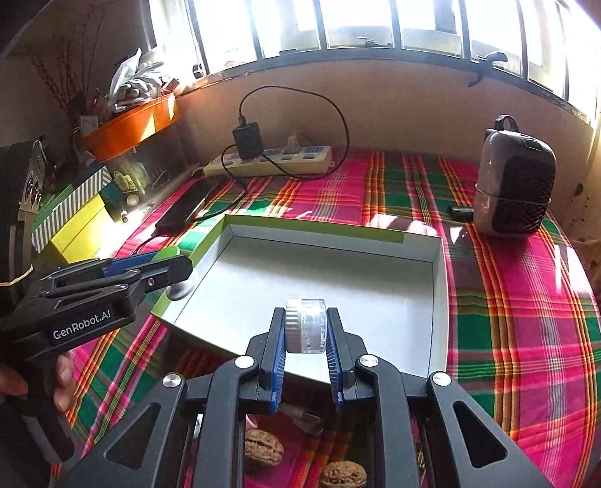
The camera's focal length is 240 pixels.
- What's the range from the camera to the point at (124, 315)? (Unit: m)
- That's 0.087 m.
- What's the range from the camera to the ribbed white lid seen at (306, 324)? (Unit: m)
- That's 0.101 m.
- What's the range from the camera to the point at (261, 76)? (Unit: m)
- That's 0.407 m.
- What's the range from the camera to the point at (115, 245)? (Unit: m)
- That's 0.354 m.
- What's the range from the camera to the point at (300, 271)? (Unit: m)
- That's 0.237 m.
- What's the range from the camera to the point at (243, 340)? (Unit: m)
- That's 0.190 m.
